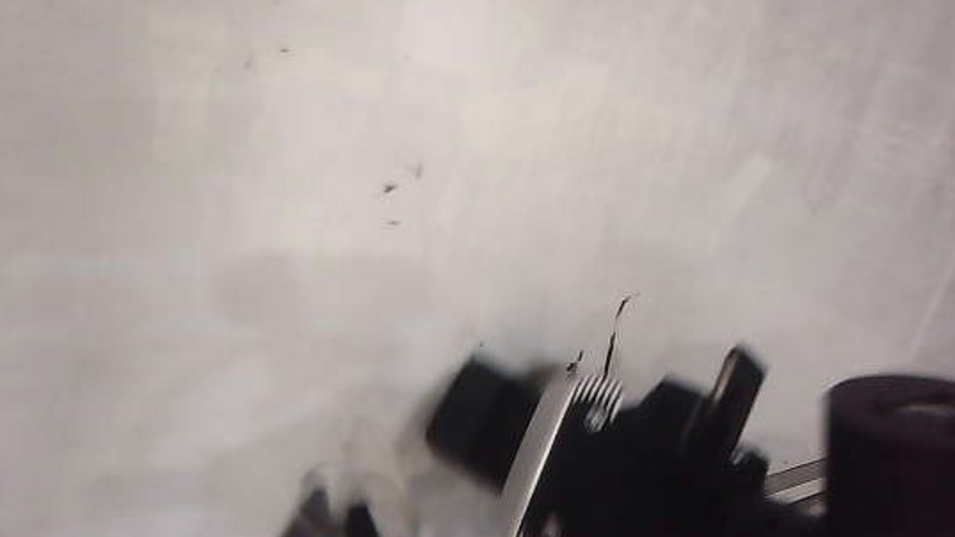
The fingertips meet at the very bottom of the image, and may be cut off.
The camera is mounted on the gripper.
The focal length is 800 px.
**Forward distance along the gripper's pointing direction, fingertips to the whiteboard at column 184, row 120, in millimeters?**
171 millimeters

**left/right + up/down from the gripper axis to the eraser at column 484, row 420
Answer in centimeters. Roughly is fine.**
4 centimeters to the right; 19 centimeters down

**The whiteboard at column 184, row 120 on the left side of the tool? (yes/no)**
Yes

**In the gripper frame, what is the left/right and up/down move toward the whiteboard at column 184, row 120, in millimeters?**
65 millimeters to the left; 25 millimeters down

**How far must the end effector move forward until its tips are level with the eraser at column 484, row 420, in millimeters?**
206 millimeters

